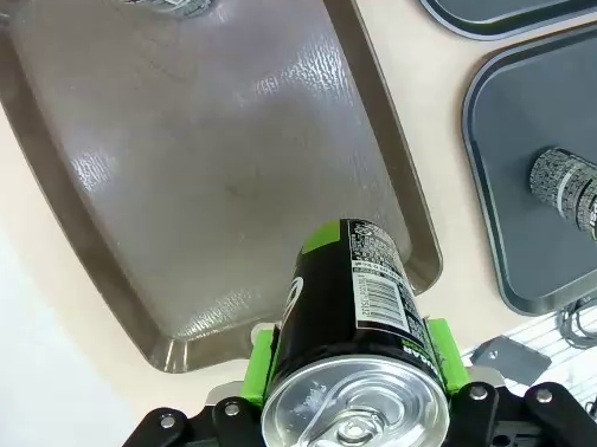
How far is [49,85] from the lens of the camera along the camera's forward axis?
0.306 metres

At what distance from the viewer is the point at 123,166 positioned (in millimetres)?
334

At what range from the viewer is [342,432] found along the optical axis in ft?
0.353

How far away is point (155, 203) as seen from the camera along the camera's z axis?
347 millimetres

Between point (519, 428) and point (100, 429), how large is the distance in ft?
1.763

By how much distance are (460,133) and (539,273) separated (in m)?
0.174

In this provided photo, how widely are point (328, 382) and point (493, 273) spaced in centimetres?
32.9

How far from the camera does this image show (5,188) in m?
0.341

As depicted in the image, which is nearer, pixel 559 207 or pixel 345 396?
pixel 345 396

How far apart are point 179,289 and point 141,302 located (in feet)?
0.139

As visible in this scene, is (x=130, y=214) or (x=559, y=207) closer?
(x=559, y=207)

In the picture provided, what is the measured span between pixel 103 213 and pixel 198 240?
8.9 centimetres

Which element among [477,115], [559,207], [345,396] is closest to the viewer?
[345,396]

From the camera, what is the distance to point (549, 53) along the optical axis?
0.303 meters

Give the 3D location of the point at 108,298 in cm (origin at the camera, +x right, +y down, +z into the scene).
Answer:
(-17.2, 6.8, 35.9)

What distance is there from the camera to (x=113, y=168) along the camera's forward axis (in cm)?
33.5

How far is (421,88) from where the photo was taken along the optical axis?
31.7cm

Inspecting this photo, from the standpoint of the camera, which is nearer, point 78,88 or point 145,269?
point 78,88

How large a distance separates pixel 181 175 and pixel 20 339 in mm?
296

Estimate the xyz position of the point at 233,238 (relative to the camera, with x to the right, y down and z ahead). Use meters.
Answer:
(-0.054, 0.012, 0.360)

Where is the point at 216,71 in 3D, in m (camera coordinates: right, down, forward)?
(-0.063, -0.114, 0.307)

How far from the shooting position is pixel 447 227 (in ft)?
1.189

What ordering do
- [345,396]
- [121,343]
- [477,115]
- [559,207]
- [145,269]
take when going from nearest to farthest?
1. [345,396]
2. [559,207]
3. [477,115]
4. [145,269]
5. [121,343]
